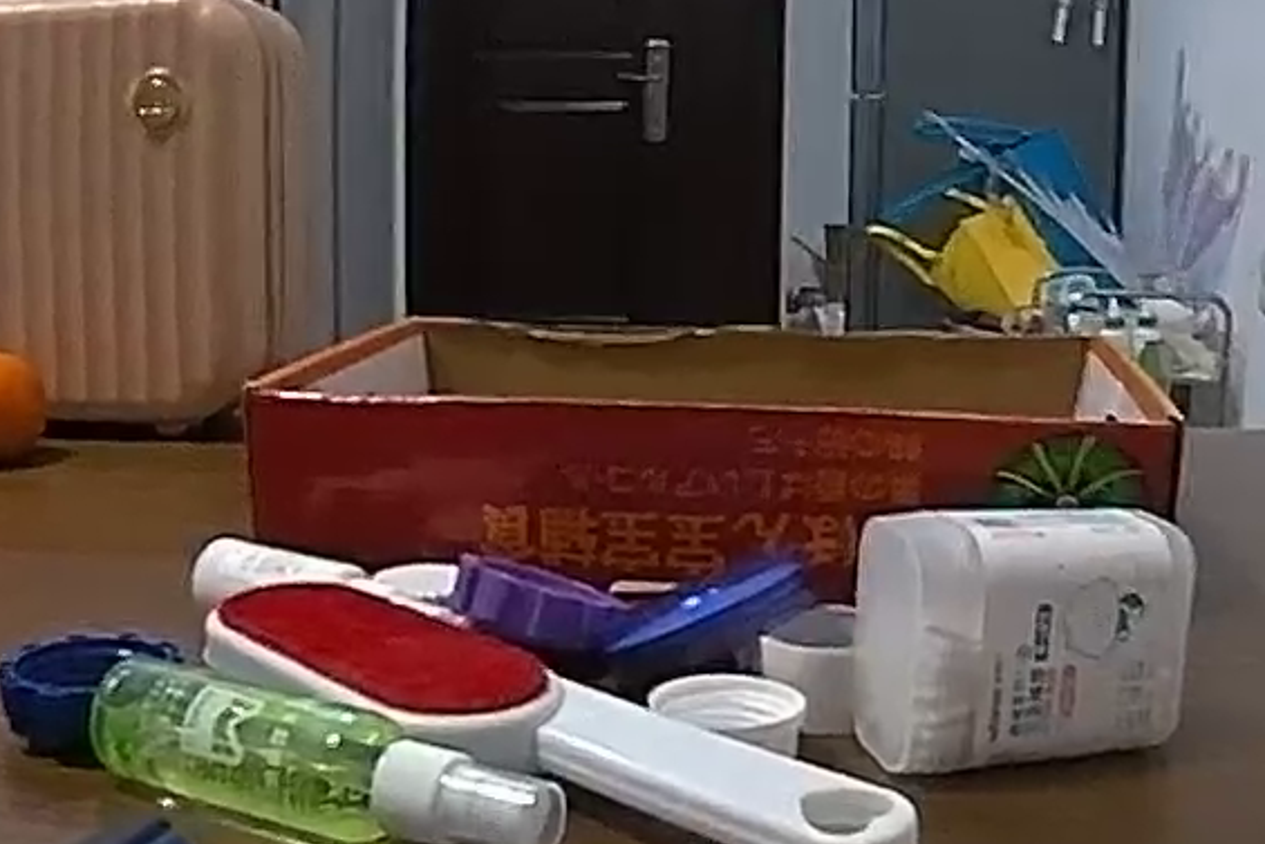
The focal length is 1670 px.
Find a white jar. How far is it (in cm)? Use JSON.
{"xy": [1026, 641], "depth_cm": 42.3}
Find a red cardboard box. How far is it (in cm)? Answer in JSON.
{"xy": [713, 428], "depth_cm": 56.1}
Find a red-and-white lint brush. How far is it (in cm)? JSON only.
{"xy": [522, 697], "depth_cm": 41.0}
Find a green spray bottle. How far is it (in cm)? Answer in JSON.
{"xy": [298, 753], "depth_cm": 37.2}
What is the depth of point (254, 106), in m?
0.835
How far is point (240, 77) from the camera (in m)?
0.826
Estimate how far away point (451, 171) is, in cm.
517.9
